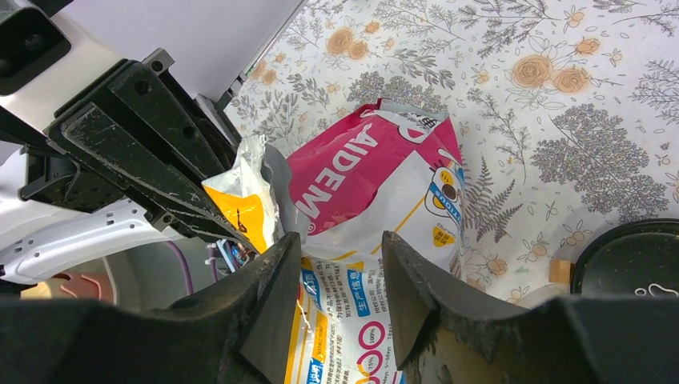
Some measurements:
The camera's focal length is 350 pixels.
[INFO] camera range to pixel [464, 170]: 40.2 centimetres.
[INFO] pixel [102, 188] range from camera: 29.5 centimetres.
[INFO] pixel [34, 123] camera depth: 17.8 centimetres.
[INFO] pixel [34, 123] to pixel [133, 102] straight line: 5.1 centimetres.
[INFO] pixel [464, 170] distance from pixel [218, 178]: 30.3 centimetres.
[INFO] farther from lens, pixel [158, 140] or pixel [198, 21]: Pixel [198, 21].
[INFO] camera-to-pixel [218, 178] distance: 18.3 centimetres.
